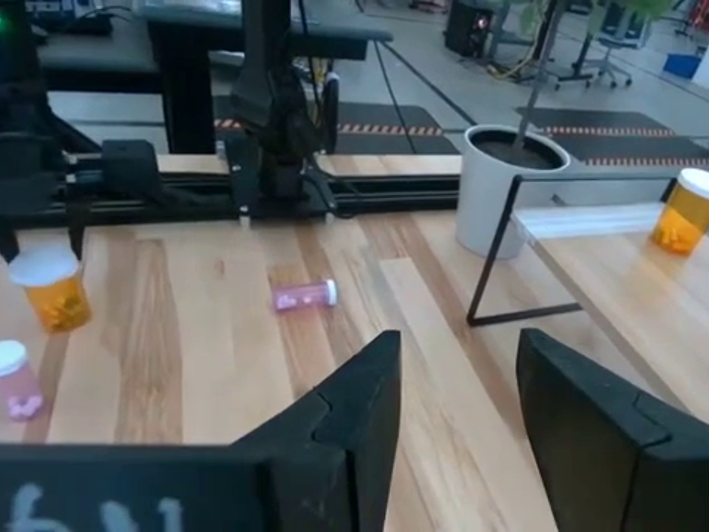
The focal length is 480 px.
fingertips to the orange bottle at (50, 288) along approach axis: 263 millimetres
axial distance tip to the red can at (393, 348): Red can not visible
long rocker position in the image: No long rocker in view
